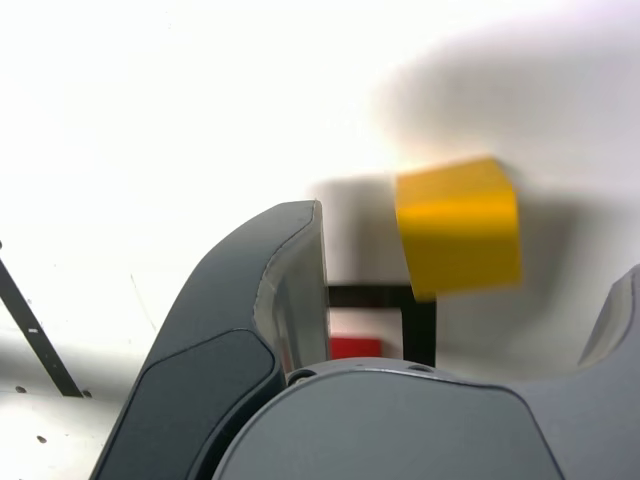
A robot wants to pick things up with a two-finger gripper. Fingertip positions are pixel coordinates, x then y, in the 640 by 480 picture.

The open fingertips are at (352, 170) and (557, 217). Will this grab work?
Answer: Yes

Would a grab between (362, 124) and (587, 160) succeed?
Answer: No

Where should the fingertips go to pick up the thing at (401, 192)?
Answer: [[379, 227], [530, 201]]

